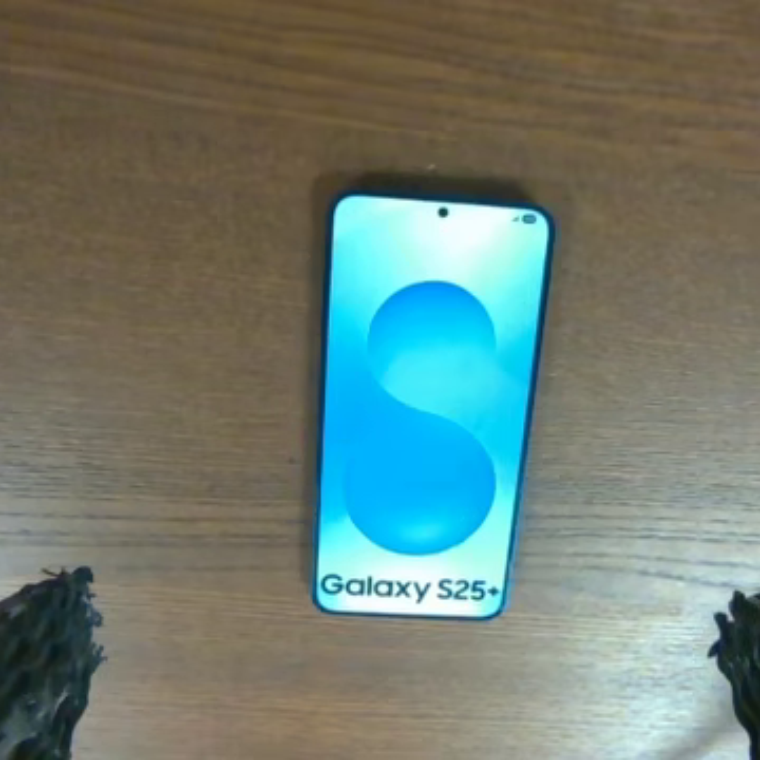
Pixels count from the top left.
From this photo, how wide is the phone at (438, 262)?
It measures about 7.4 cm.
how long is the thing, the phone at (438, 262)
Probably 15.6 cm.
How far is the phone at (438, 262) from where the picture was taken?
About 22.8 cm from the camera.
